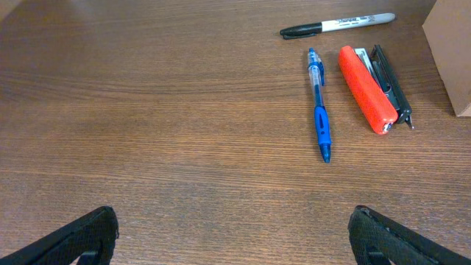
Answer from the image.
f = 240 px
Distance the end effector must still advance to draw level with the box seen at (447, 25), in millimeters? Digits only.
188

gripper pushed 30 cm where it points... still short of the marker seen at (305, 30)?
nope

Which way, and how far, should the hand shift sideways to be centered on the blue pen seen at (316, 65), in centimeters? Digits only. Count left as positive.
-8.8

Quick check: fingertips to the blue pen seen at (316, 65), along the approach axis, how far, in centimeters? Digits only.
19.4

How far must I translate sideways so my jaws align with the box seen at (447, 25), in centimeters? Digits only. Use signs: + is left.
-20.9

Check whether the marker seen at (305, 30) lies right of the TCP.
yep

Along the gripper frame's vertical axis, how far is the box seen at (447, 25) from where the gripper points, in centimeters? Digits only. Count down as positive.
-6.5

